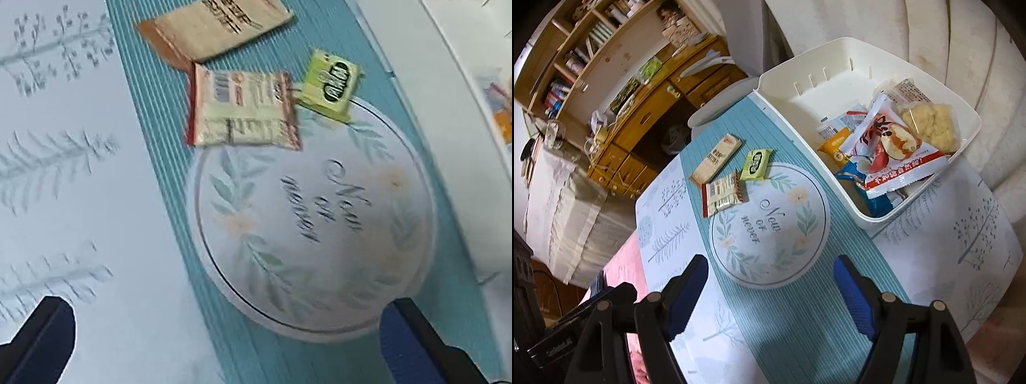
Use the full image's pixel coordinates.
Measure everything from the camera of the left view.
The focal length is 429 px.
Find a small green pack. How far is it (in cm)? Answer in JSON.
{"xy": [333, 81], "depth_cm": 32.8}
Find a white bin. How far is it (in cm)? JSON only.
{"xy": [434, 80], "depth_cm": 30.9}
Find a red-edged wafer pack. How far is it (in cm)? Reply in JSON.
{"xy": [243, 107], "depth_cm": 31.0}
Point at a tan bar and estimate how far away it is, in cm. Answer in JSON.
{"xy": [219, 28], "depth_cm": 33.0}
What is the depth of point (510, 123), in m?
0.304
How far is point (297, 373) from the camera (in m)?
0.269
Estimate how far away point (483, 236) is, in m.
0.295
